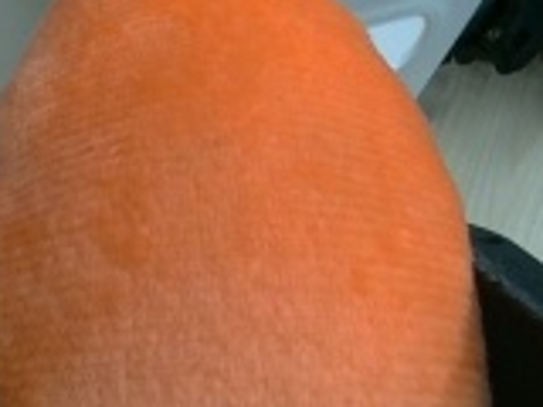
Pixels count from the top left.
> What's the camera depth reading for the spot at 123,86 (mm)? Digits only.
76
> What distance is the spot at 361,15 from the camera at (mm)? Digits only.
224
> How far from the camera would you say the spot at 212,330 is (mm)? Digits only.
66
